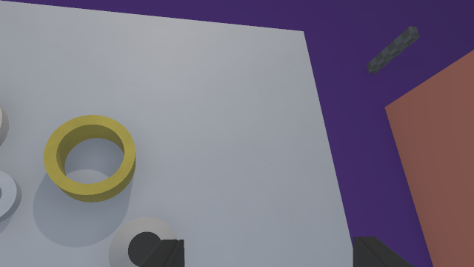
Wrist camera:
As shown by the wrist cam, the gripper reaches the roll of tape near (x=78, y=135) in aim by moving up.
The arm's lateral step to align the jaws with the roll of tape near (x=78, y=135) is 0.23 metres to the left.
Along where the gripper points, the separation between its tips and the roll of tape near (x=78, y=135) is 0.26 metres.
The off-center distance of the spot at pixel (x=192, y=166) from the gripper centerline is 0.09 metres to the left.
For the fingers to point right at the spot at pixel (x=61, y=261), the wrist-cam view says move down.
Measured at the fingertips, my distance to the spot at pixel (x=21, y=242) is 0.35 metres.
